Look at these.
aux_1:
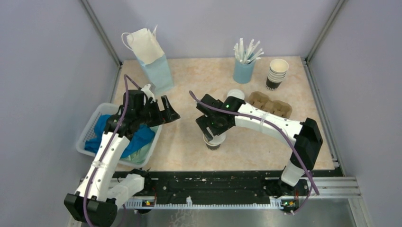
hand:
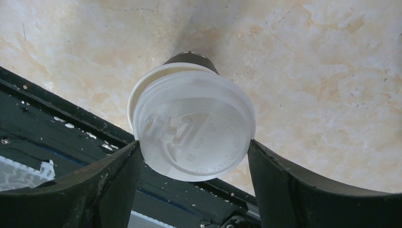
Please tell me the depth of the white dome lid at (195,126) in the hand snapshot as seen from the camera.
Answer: 5.3 inches
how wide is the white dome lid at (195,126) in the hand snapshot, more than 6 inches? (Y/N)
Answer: N
